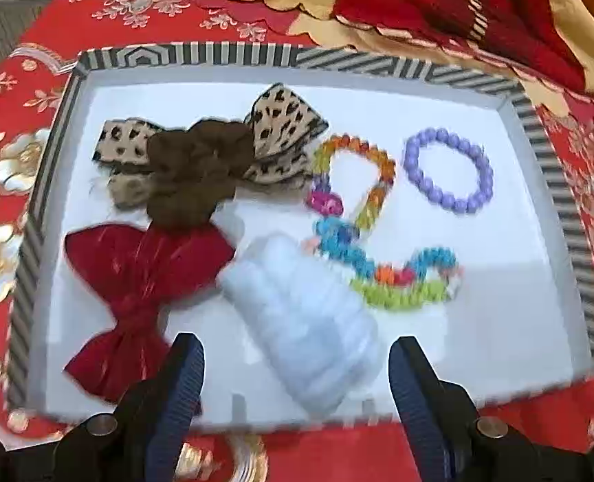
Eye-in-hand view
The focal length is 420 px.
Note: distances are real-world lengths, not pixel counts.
- d(pixel column 197, row 128, pixel column 40, row 303): 0.123 meters.
- estimated depth of pixel column 244, row 321: 0.215 meters.
- depth of pixel column 205, row 256: 0.206 meters.
- sensor-to-pixel column 350, row 372 distance: 0.178 meters.
- pixel column 40, row 303 distance from viewpoint: 0.192 meters.
- pixel column 24, row 13 vs pixel column 197, row 128 closest: Pixel column 197, row 128.
- range to pixel column 276, row 143: 0.251 meters.
